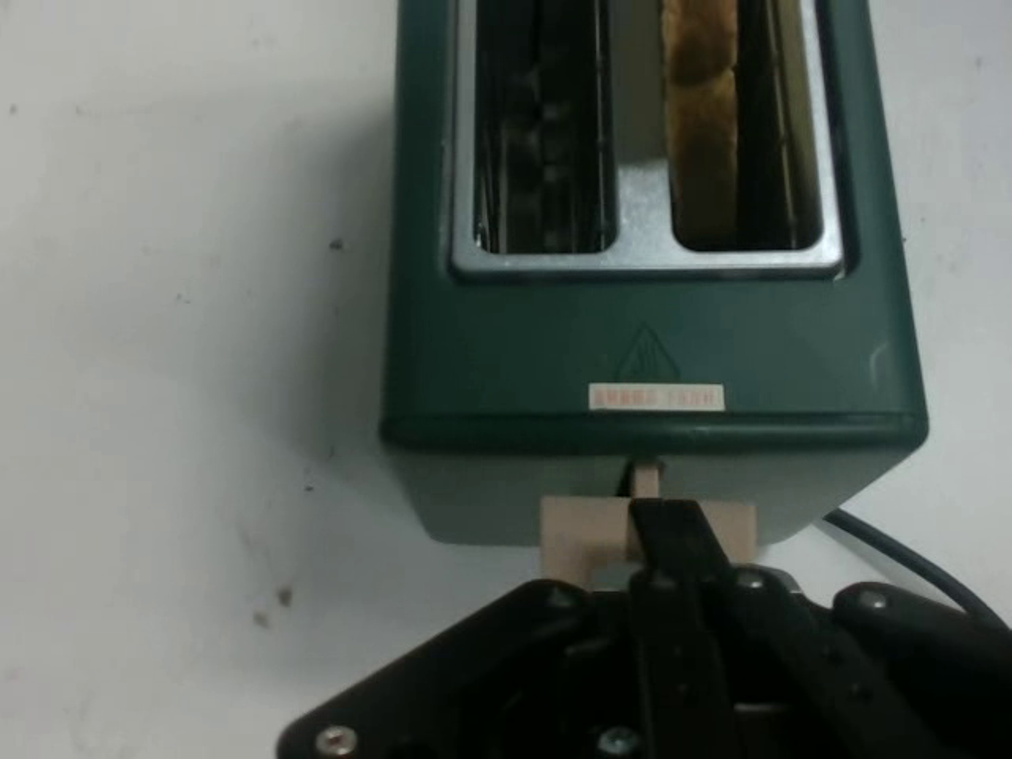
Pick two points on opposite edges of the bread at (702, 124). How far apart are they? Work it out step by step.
True span ≈ 1.7 cm
Edge pixels: (666, 124), (737, 124)
Apparent span = 737 − 666 = 71 px
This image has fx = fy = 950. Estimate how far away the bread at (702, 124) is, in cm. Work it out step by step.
Depth = focal length × true span ÷ apparent span = 950 × 1.7 ÷ 71 = 22.7 cm
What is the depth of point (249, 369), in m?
0.399
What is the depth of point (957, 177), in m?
0.417
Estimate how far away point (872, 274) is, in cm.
22.8
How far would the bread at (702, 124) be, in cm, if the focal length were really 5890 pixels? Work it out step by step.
Depth = focal length × true span ÷ apparent span = 5890 × 1.7 ÷ 71 = 141.0 cm
